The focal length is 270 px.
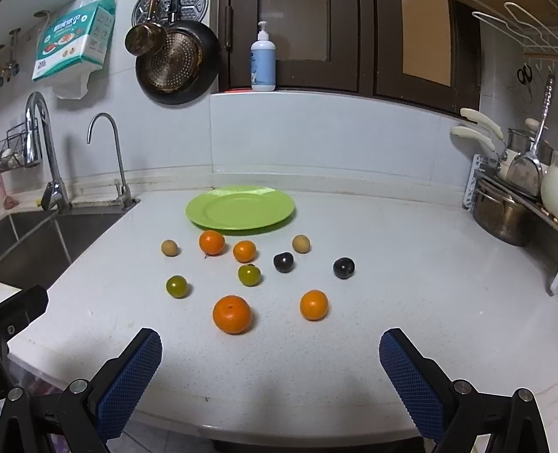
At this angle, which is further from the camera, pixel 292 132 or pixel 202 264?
pixel 292 132

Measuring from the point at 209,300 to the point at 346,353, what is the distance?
17.2 centimetres

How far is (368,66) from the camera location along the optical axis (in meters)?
0.566

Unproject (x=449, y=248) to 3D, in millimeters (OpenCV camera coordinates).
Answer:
(329, 35, 432)

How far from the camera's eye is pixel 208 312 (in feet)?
0.945

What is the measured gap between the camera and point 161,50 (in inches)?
18.47

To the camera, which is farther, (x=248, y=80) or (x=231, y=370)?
(x=248, y=80)

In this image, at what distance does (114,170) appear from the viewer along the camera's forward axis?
0.657 m

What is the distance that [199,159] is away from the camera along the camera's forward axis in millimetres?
644

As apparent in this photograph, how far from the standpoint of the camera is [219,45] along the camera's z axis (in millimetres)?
505

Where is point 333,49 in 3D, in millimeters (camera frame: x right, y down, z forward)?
(142, -456, 555)

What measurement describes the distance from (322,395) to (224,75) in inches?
27.47

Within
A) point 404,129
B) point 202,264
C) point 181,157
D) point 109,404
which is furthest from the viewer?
point 181,157

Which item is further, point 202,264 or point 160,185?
point 160,185

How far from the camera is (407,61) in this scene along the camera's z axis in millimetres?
548

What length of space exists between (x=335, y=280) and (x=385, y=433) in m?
0.213

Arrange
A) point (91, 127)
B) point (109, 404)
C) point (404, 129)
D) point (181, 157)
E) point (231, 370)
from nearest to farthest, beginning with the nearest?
point (109, 404) → point (231, 370) → point (91, 127) → point (404, 129) → point (181, 157)

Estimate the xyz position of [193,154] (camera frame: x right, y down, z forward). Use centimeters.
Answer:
(-21.7, -18.7, 63.7)

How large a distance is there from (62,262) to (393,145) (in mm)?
779

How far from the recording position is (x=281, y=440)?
163 mm

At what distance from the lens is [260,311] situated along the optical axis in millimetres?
293

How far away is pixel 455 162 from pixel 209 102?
657 mm

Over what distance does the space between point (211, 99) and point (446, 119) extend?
0.590 metres
